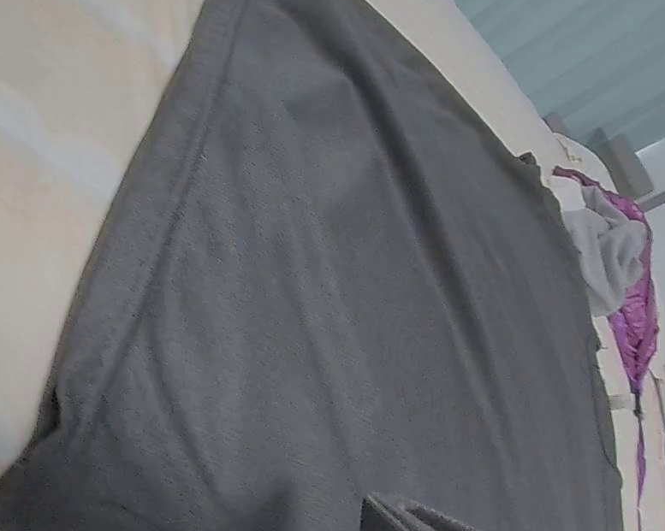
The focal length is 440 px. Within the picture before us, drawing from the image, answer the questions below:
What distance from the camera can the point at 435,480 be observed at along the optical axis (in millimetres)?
180

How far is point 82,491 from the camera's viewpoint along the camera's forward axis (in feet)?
0.27

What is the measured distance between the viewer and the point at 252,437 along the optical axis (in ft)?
0.38

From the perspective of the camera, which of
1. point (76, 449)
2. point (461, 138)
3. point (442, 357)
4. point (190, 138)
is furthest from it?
point (461, 138)

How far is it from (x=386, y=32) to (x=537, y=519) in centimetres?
36.9

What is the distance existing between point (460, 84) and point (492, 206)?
0.24 metres

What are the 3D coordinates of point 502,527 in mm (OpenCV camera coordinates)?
(96, 128, 214)

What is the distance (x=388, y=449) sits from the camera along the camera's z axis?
0.530 feet

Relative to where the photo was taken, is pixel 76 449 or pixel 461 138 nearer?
pixel 76 449

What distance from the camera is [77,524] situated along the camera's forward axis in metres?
0.08

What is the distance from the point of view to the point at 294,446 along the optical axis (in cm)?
12.7

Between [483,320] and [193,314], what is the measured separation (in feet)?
0.66

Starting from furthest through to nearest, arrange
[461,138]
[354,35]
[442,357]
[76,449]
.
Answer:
[461,138] > [354,35] > [442,357] > [76,449]

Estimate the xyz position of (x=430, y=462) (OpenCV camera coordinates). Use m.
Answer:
(0.044, 0.079, 0.181)

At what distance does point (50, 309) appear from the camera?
0.09 meters

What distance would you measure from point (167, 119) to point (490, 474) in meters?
0.22

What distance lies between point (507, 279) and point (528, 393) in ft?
0.29

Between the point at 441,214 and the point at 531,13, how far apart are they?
1699 millimetres

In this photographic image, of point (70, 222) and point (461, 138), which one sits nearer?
point (70, 222)

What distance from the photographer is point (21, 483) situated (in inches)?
2.95

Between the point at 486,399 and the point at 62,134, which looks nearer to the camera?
the point at 62,134

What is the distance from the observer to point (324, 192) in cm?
18.8

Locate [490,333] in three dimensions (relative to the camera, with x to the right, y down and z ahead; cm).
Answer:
(9.5, 3.8, 27.0)
